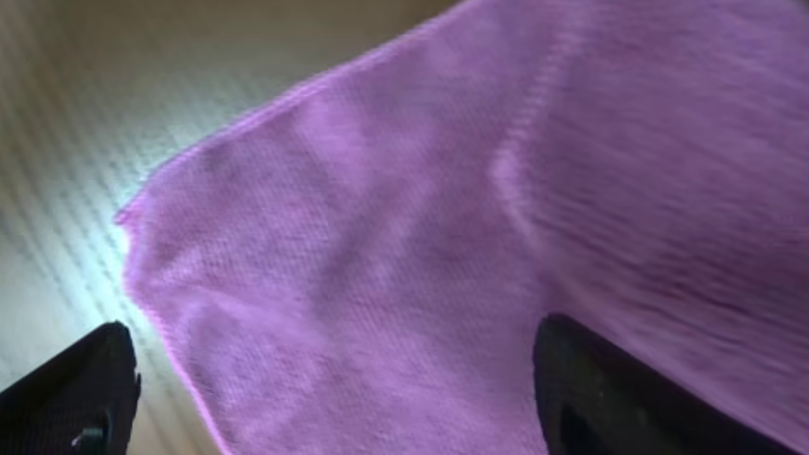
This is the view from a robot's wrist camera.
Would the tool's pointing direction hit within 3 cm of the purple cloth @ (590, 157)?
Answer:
No
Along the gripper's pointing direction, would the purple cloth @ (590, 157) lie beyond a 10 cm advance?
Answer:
No
